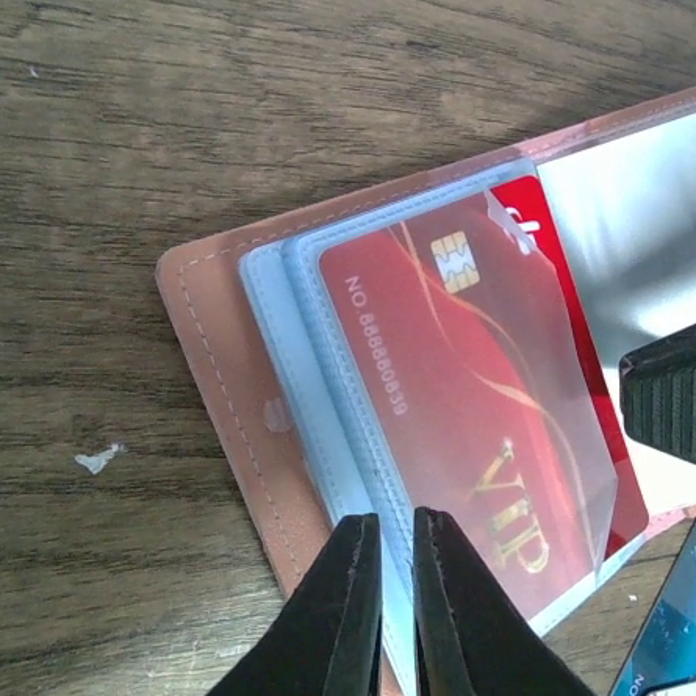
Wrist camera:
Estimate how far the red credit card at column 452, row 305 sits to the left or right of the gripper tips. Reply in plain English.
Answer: The arm's lateral step to align the jaws with the red credit card at column 452, row 305 is 0.4 in to the right.
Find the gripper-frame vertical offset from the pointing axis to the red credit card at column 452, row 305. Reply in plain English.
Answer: In the gripper's frame, the red credit card at column 452, row 305 sits relative to its pointing line, up or down, at 1.0 in up.
